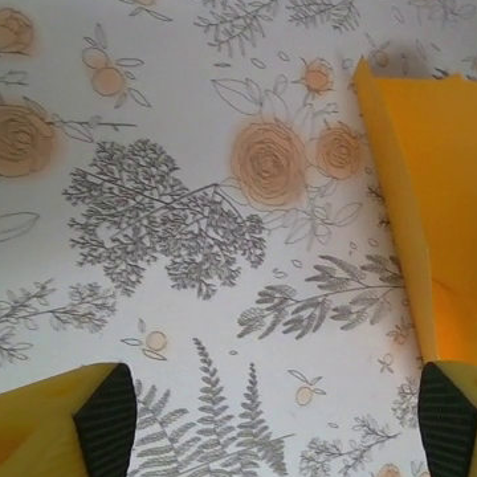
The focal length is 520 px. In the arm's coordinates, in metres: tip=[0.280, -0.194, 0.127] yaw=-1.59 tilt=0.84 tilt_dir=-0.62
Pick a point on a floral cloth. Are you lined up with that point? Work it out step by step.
Floral cloth: at (105, 155)
Going straight down, the gripper lands at: (110, 347)
Error right in the image ≈ -0.006 m
Error up in the image ≈ 0.071 m
Image right, in the arm's axes = (cos(yaw), sin(yaw)) = (cos(-1.59), sin(-1.59)) = (-0.019, -1.000)
Image up, in the arm's axes = (-sin(yaw), cos(yaw)) = (1.000, -0.019)
Move = error right × image right + error up × image up = -0.006 × (-0.019, -1.000) + 0.071 × (1.000, -0.019) = (0.071, 0.005) m
Target = tip + move = (0.280, -0.194) + (0.071, 0.005) = (0.351, -0.189) m
Length of the move = √(0.071² + 0.005²) = 0.071 m
Lined up (within 0.02 m)? 0.071 ≥ 0.02, so no
